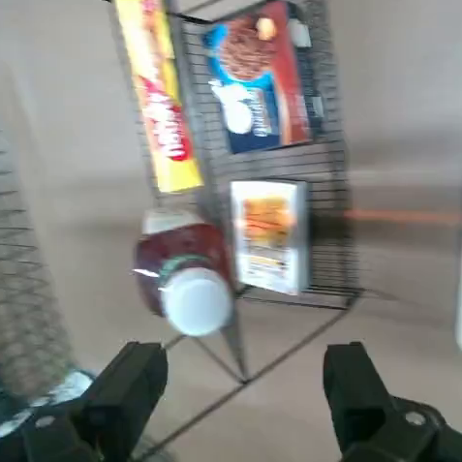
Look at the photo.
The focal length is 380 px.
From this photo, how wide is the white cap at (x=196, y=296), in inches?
Somewhere near 1.6 in.

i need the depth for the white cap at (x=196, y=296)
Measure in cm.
It's about 22.2 cm away.

